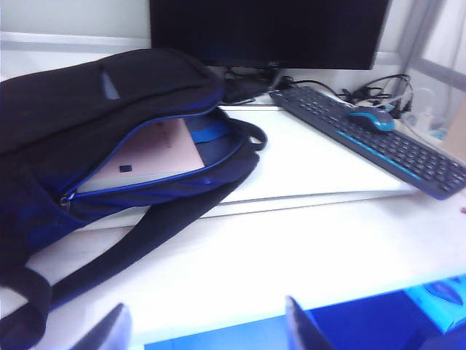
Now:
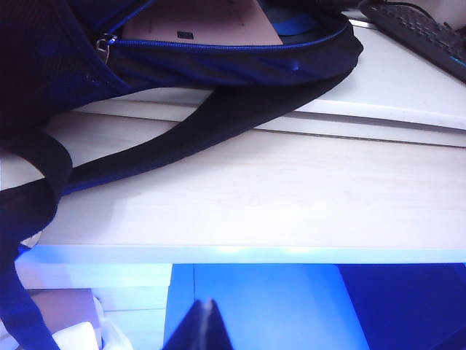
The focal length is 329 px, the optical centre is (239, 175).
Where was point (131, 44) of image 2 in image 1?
[85, 195]
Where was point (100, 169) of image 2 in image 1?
[71, 284]
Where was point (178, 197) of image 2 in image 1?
[134, 293]
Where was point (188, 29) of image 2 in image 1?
[127, 162]
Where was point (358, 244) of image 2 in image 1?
[272, 302]
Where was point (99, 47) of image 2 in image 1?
[63, 202]
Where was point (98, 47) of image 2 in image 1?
[62, 202]
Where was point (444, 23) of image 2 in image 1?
[342, 90]
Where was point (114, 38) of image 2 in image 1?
[72, 195]
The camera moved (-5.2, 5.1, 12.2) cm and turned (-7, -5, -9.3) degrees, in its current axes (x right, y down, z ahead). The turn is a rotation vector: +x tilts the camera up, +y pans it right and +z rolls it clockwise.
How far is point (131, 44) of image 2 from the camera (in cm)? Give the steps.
Same point in image 1: (85, 195)
Lens distortion: small
Without the rotation = (85, 195) rotated by (7, 5, 9.3) degrees = (120, 133)
Shift in y = 133 - 44 = 89 px
Pixels from centre = 133 - 175 = -42 px
Depth = (focal length * move down - pixels from centre * move ahead) / shift = (329 * 5.1 - (-42) * 12.2) / 89 = (1677.9 - (-512.4)) / 89 = 2190.3 / 89 = 24.6 cm
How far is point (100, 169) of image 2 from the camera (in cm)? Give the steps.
Same point in image 1: (71, 284)
Lens distortion: small
Without the rotation = (71, 284) rotated by (7, 5, 9.3) degrees = (98, 214)
Shift in y = 214 - 169 = 45 px
Pixels from centre = 214 - 175 = 39 px
Depth = (focal length * move down - pixels from centre * move ahead) / shift = (329 * 5.1 - 39 * 12.2) / 45 = (1677.9 - 475.8) / 45 = 1202.1 / 45 = 26.7 cm
